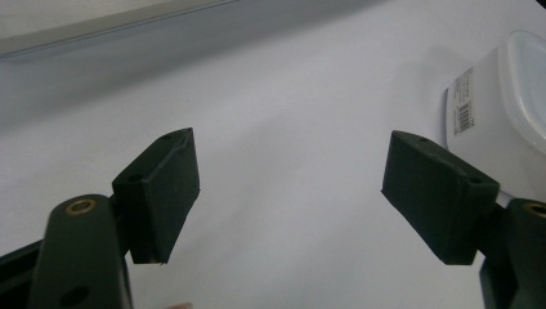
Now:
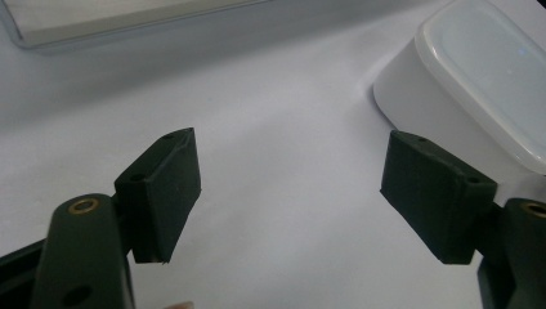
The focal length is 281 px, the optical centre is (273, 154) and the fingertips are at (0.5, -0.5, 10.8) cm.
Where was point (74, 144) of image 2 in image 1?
[62, 148]
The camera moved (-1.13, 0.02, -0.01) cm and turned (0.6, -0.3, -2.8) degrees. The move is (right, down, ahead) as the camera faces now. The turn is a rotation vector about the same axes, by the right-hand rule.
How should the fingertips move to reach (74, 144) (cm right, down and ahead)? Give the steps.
Match in image 1: (62, 148)
Lens distortion: small
Without the rotation = (62, 148) rotated by (-0.6, 0.3, 2.8) degrees = (65, 141)
Parallax in x = 65 - 74 = -9 px, too small to triangulate
Depth by eye ≈ 14.4 cm
Right of the camera = (x - centre x) · depth / focal length = (74 - 273) · 14.4 / 281 = -10.2 cm
Down from the camera = (y - centre y) · depth / focal length = (144 - 154) · 14.4 / 281 = -0.5 cm
From the fingertips = (right, down, depth) - fingertips = (-10.2, -0.5, 14.4) - (0.5, -0.5, 10.8) = (-10.7, 0.0, 3.6) cm
Is that point where the fingertips would close? no
